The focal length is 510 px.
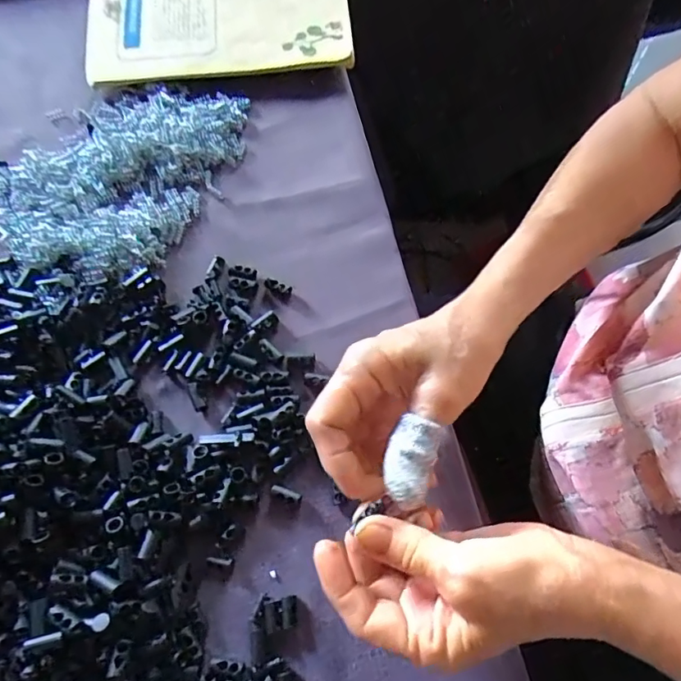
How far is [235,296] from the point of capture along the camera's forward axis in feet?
1.183

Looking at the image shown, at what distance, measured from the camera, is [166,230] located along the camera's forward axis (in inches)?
15.18

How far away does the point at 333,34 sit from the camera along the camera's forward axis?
443mm

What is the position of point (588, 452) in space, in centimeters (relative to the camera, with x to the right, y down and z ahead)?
(16.3, 7.4, 31.6)

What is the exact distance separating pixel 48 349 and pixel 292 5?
333mm

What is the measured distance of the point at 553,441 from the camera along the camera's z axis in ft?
1.089

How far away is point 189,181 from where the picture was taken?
0.403 meters

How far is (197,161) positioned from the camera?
40.9 centimetres

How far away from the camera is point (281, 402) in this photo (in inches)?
12.79

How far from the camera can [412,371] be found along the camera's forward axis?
9.64 inches

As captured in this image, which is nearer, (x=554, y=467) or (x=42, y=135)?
(x=554, y=467)

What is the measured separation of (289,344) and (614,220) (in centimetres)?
22.9

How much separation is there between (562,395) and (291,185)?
0.249m

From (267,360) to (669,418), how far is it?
0.794 feet

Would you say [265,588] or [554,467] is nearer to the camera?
[265,588]

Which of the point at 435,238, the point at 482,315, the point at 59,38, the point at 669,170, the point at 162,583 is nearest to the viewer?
the point at 482,315

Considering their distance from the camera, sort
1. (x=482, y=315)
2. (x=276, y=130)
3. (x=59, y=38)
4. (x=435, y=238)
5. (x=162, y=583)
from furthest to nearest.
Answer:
(x=435, y=238), (x=59, y=38), (x=276, y=130), (x=162, y=583), (x=482, y=315)

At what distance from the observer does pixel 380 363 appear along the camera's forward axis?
0.244 meters

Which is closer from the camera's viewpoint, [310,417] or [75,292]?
[310,417]

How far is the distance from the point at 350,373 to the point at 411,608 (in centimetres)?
11.3

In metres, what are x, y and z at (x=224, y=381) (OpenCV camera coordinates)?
(-0.074, 0.029, 0.336)

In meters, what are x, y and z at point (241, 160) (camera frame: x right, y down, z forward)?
(-0.073, -0.134, 0.414)

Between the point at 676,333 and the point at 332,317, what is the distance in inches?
8.22
